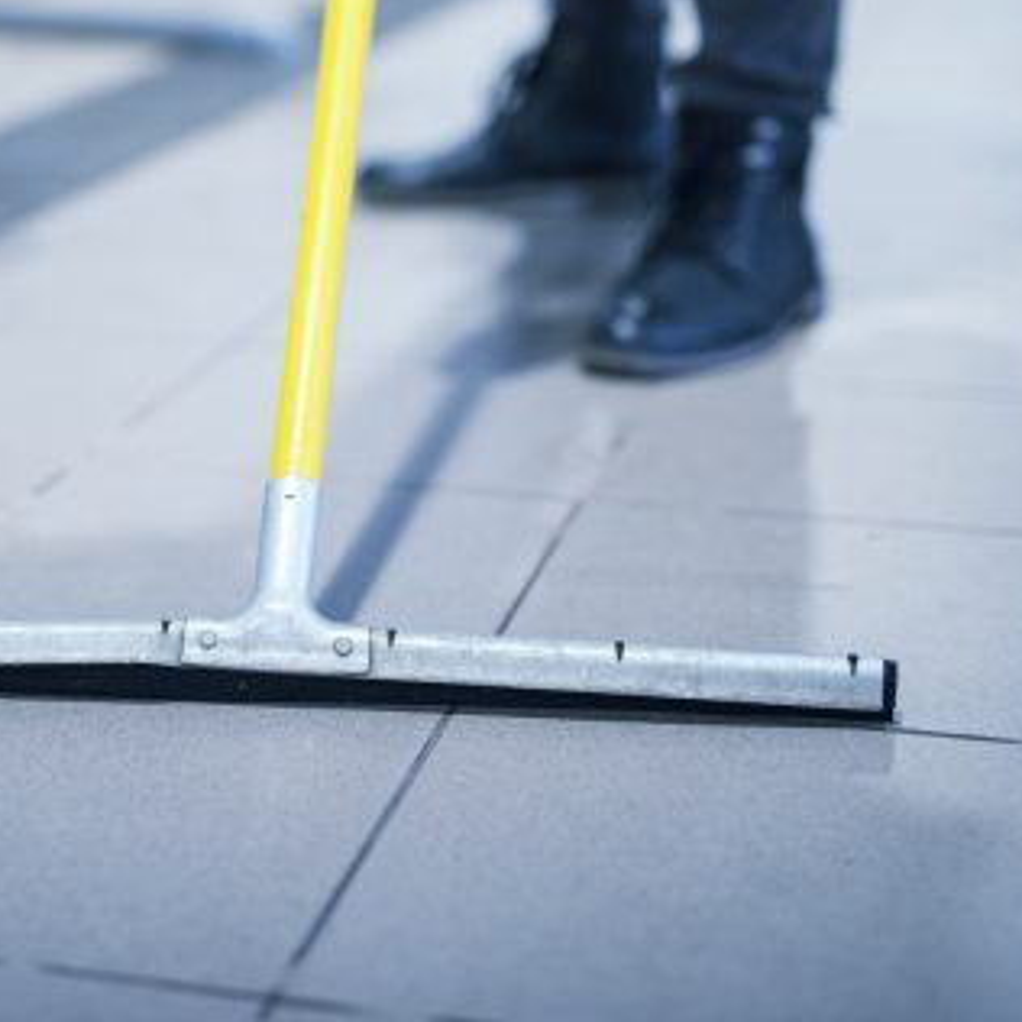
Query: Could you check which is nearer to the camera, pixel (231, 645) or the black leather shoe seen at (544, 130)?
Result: Pixel (231, 645)
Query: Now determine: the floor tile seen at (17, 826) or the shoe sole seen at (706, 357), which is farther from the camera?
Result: The shoe sole
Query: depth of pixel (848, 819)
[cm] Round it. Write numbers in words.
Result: One hundred forty-one centimetres
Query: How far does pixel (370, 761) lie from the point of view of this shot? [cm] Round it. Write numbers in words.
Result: One hundred forty-six centimetres
